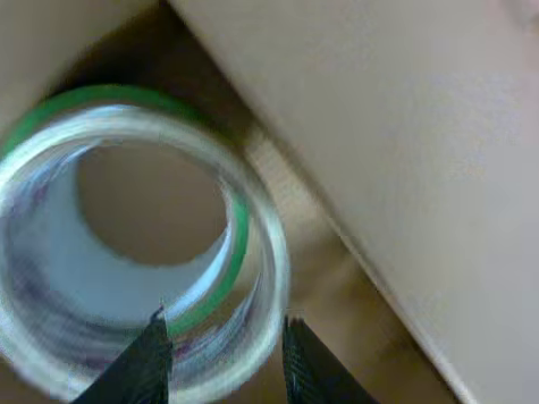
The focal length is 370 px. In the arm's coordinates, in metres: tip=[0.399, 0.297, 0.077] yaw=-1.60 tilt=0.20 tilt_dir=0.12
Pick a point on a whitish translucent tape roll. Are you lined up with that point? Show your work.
Whitish translucent tape roll: pixel (39, 306)
Spot straight below the gripper: (231, 276)
Offset right in the image ≈ -0.064 m
Offset up in the image ≈ -0.007 m
Image right, in the arm's axes = (cos(yaw), sin(yaw)) = (cos(-1.60), sin(-1.60)) = (-0.029, -1.000)
Image up, in the arm's axes = (-sin(yaw), cos(yaw)) = (1.000, -0.029)
Move = offset right · image right + offset up · image up = -0.064 · (-0.029, -1.000) + (-0.007) · (1.000, -0.029) = (-0.005, 0.064) m
New position = tip + move = (0.399, 0.297) + (-0.005, 0.064) = (0.394, 0.361) m
Length of the move = √((-0.005)² + 0.064²) = 0.064 m
Lined up (within 0.02 m)? 0.064 ≥ 0.02, so no
